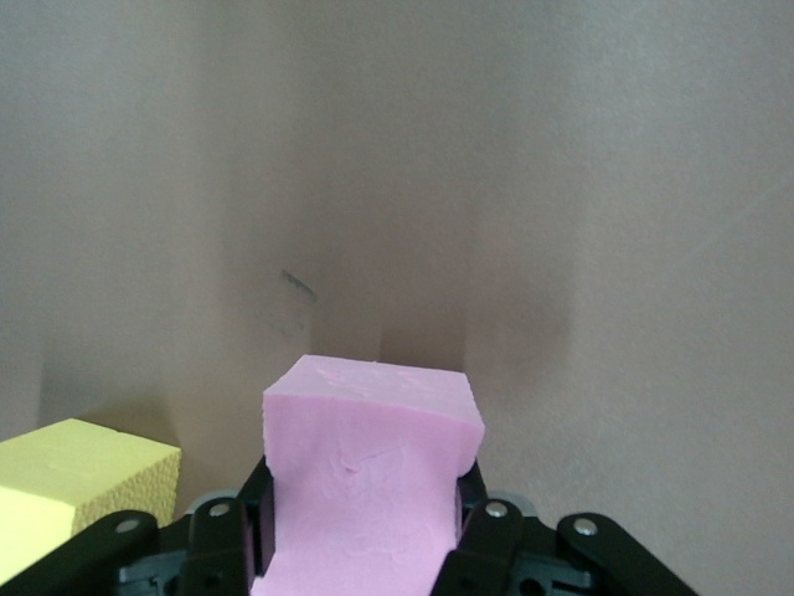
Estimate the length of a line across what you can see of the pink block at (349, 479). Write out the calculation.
Physical span ≈ 5.0 cm
Edge pixels: (273, 474), (455, 486)
Span in pixels = √((455 - 273)² + (486 - 474)²) = 182 px
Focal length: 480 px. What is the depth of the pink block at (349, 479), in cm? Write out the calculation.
Distance = focal length · physical span / span in pixels = 480 · 5.0 / 182 = 13.2 cm
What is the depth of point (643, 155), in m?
0.178
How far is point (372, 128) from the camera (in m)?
0.199
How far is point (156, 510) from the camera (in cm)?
21.4
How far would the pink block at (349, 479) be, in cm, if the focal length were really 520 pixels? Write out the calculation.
Distance = focal length · physical span / span in pixels = 520 · 5.0 / 182 = 14.3 cm
